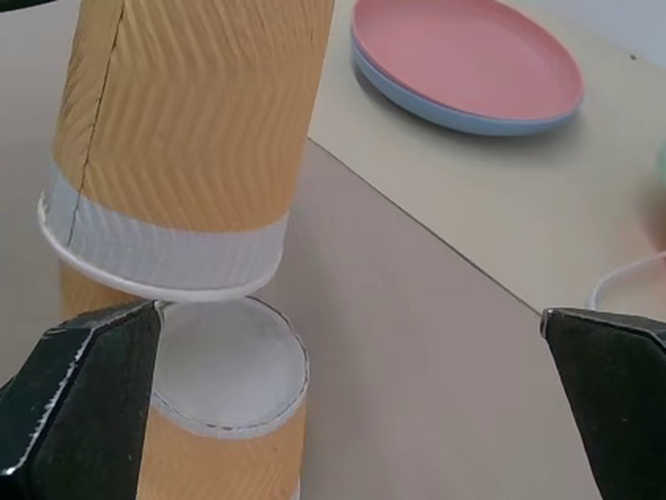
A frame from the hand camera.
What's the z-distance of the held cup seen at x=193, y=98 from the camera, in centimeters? 13.8 centimeters.
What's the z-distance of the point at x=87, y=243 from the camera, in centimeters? 15.5 centimeters.
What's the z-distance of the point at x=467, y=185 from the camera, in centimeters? 42.7 centimeters.
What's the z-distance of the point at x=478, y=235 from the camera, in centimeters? 39.1 centimeters.
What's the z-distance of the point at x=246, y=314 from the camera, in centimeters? 20.6 centimeters.
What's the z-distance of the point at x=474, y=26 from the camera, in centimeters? 56.8 centimeters.
